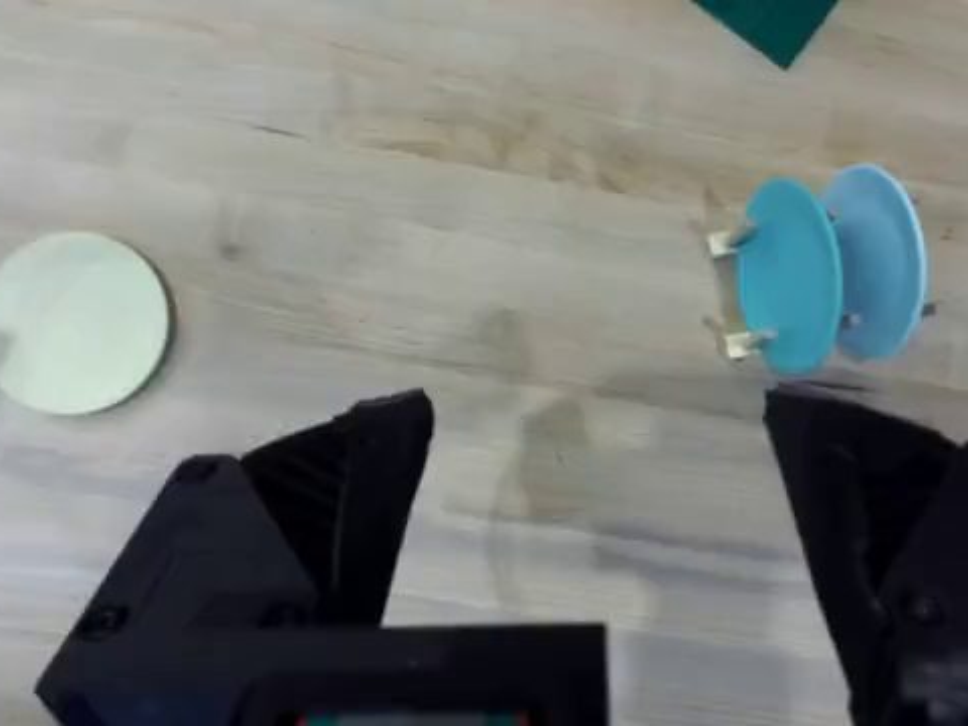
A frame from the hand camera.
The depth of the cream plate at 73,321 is 47 cm.
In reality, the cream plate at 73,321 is 11 cm wide.
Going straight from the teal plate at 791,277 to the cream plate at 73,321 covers 45 cm.
